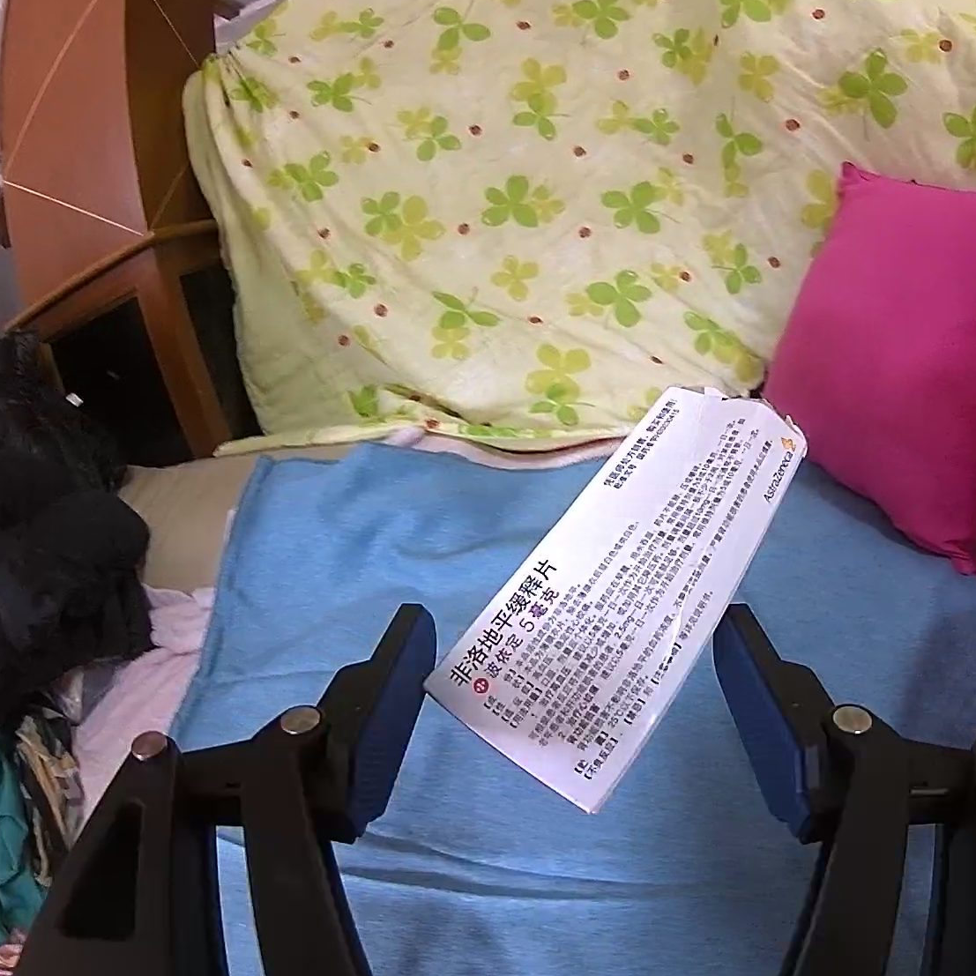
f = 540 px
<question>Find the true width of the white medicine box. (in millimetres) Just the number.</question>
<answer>42</answer>
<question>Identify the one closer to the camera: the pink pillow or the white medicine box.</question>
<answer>white medicine box</answer>
